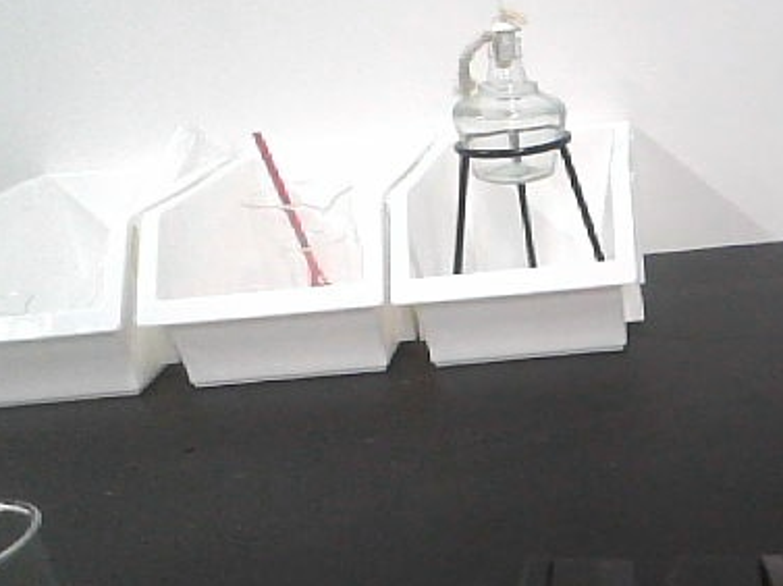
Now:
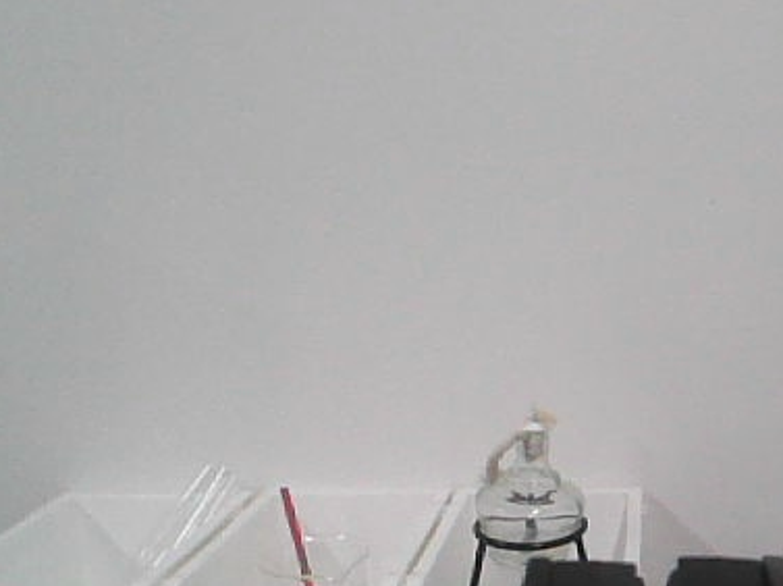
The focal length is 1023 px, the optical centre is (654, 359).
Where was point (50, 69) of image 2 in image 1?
out of view
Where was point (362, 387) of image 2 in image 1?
[323, 32]
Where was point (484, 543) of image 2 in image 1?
[467, 156]
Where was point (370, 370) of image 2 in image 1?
[329, 12]
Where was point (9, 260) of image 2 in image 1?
out of view
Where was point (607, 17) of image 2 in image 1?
out of view
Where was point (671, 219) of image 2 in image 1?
out of view
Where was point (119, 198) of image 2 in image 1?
out of view
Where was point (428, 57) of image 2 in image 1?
out of view
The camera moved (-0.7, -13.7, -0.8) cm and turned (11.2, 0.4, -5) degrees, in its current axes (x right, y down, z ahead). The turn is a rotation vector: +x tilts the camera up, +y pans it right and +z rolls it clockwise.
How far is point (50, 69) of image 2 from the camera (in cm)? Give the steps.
In image 1: out of view, so can't triangulate
Depth by eye ≈ 77.4 cm
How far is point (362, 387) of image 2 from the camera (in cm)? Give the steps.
In image 1: (323, 32)
Lens distortion: small
With the camera's turn undone = (323, 32) rotated by (-11.2, -0.4, 5) degrees = (350, 215)
Disparity in y = 215 − 387 = -172 px
Pixels from centre = 215 − 359 = -144 px
Depth = (focal length × move down − pixels from centre × move ahead) / disparity = (1023 × (-13.7) − (-144) × (-0.8)) / (-172) = (-14015.1 − 115.2) / (-172) = -14130.3 / (-172) = 82.2 cm
